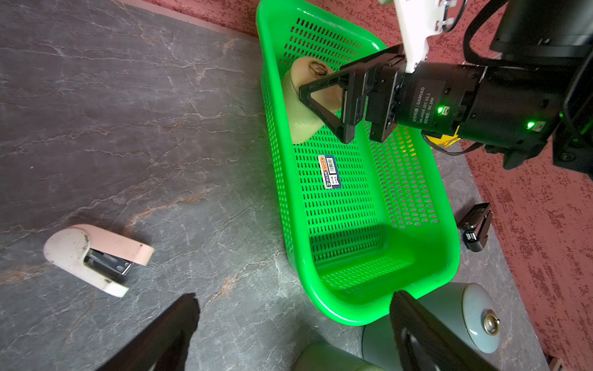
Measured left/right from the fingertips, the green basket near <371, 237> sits 130 millimetres right.
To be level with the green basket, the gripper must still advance 211 millimetres.
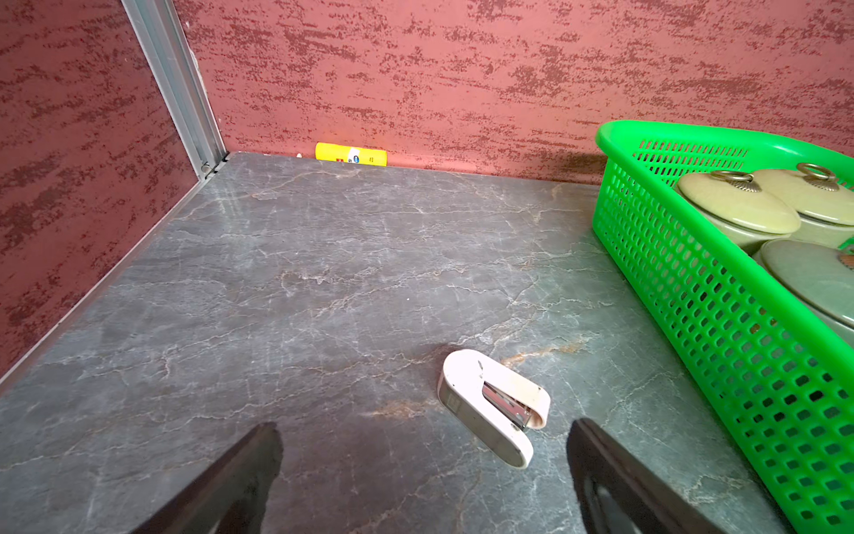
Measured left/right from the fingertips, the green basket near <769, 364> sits 191 millimetres right.
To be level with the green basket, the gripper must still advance 62 millimetres.
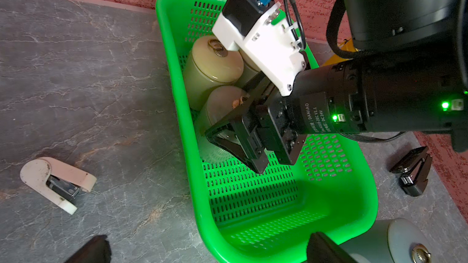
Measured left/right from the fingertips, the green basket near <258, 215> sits 76 millimetres right.
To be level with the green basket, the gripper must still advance 161 millimetres.
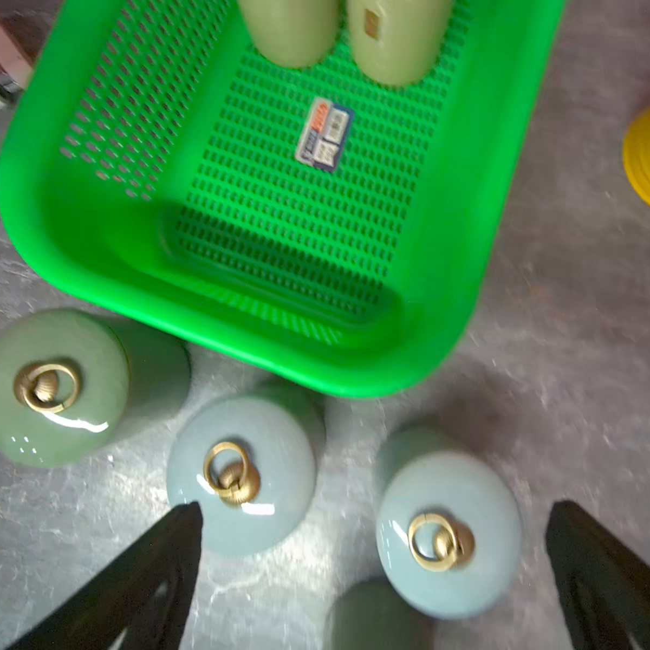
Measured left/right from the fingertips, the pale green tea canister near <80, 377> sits 156 millimetres left.
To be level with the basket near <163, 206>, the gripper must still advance 234 millimetres.
